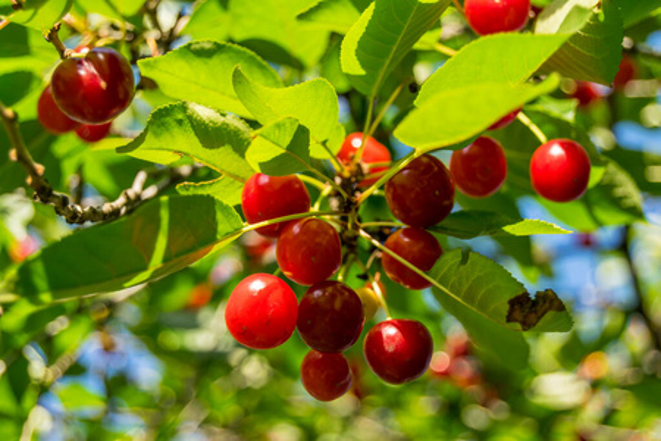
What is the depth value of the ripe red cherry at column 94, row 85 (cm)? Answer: about 21.3 cm
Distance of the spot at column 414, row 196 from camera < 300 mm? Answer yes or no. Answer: yes
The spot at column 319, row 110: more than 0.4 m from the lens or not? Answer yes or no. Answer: no
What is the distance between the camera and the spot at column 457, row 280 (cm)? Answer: about 20.5 cm
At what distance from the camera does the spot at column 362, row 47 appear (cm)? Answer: about 20.9 cm
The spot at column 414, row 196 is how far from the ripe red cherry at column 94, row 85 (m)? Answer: about 0.078 m
